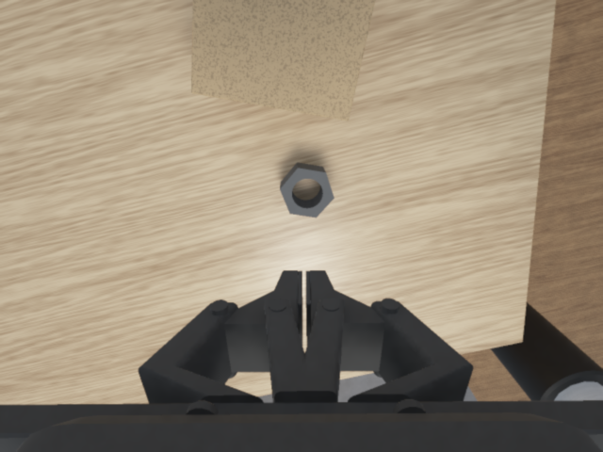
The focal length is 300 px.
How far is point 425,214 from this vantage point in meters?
0.272

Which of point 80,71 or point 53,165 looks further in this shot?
point 53,165

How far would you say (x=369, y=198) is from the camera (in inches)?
10.35

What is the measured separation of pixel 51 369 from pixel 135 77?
0.328 m

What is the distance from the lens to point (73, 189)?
24.8 centimetres

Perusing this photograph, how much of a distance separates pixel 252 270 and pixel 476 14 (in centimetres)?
26.8

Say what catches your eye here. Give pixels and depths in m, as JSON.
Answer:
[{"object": "nut", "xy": [306, 204], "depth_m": 0.250}]

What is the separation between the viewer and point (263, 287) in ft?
0.974

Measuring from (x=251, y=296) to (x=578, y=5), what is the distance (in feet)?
4.778

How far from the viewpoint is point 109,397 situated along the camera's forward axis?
351 millimetres

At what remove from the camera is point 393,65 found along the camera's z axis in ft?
0.723

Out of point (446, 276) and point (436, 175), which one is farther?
point (446, 276)

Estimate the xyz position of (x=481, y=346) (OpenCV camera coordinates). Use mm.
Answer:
(208, 139, 345)

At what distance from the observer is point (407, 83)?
0.226 m

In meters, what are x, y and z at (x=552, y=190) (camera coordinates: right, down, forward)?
(1.076, -0.151, 1.279)

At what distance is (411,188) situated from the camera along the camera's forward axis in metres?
0.261

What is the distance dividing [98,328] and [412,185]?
0.341 meters

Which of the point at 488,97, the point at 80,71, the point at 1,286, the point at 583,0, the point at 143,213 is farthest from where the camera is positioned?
the point at 583,0
